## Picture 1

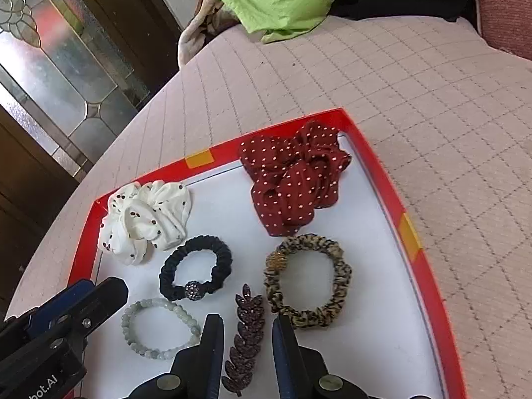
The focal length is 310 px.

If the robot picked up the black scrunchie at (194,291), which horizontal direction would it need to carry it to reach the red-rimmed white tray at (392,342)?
Right
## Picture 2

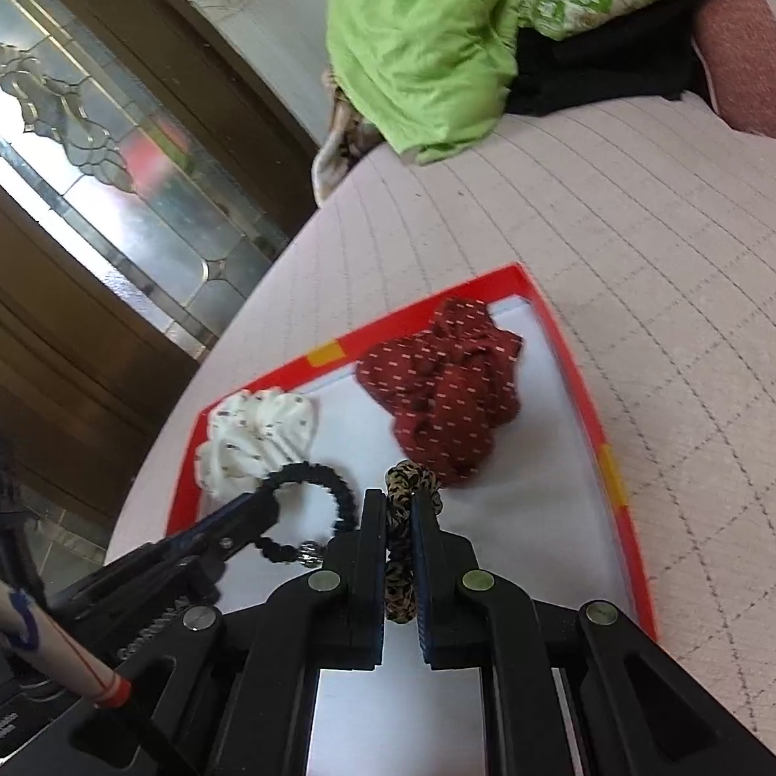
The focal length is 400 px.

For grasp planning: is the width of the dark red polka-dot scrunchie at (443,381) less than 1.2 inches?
No
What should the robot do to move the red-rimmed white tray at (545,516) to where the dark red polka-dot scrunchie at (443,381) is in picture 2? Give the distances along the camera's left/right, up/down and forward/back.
Left 1.6 inches, up 2.2 inches, forward 1.1 inches
